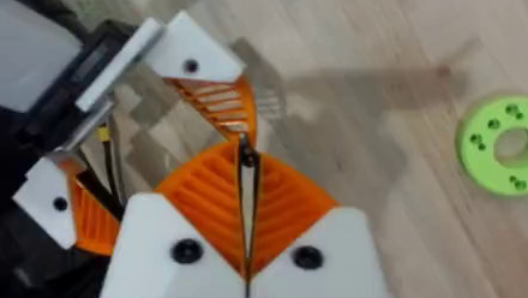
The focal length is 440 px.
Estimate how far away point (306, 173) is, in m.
0.446
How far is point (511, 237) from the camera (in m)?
0.420
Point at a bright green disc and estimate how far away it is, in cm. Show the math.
Pixel: (515, 176)
Endpoints: (513, 96), (513, 195)
Size in pixels = 195 - 96 = 99 px
Actual size ≈ 8.8 cm
Depth = focal length × actual size / size in pixels = 440 × 8.8 / 99 = 39.1 cm
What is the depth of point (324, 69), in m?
0.426
